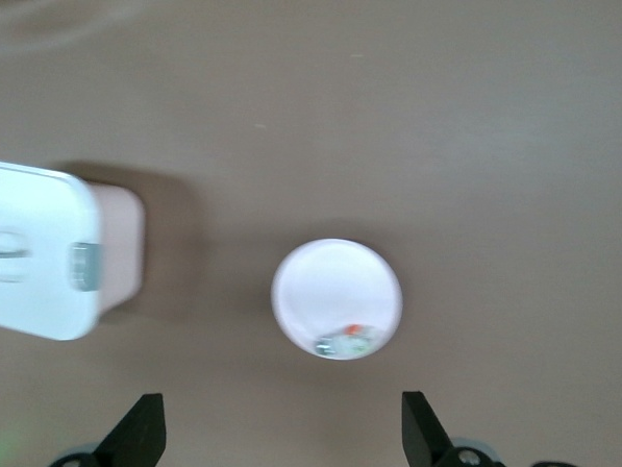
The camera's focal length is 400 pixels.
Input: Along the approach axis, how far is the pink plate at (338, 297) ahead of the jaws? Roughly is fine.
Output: Roughly 43 centimeters
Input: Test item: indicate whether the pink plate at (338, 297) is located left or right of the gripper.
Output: Right
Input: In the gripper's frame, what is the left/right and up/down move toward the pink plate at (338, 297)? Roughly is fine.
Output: Right by 6 centimeters, down by 6 centimeters
